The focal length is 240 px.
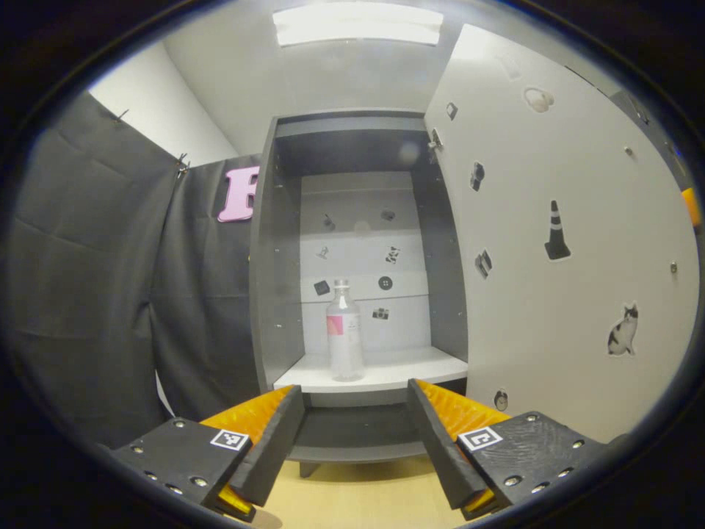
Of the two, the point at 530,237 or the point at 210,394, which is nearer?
the point at 530,237

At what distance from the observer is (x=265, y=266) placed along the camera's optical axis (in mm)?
418

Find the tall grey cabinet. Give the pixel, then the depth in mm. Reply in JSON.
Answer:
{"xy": [356, 243], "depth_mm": 717}

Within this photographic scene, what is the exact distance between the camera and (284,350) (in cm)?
46.5

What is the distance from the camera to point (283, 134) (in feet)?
1.535

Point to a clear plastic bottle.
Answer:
[344,330]

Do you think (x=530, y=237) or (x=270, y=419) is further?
(x=530, y=237)

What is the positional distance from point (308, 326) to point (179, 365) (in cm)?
73.7

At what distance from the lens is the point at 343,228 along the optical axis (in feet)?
2.397

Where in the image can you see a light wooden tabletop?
(356, 500)

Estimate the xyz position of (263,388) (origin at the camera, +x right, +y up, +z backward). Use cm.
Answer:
(-15.3, -23.8, -32.8)

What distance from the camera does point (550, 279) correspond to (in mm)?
179

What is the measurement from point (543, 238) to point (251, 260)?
0.420 metres

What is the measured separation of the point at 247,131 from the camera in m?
2.144

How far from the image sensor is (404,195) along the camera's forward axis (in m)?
0.749

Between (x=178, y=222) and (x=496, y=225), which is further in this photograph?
(x=178, y=222)

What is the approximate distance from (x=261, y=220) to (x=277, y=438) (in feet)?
1.304

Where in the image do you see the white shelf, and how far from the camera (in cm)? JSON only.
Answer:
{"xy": [392, 372], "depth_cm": 43.3}

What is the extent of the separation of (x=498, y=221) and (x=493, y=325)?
0.561 ft

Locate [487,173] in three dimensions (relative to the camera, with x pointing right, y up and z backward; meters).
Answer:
(0.192, 0.149, -0.274)

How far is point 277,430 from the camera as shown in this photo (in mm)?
87
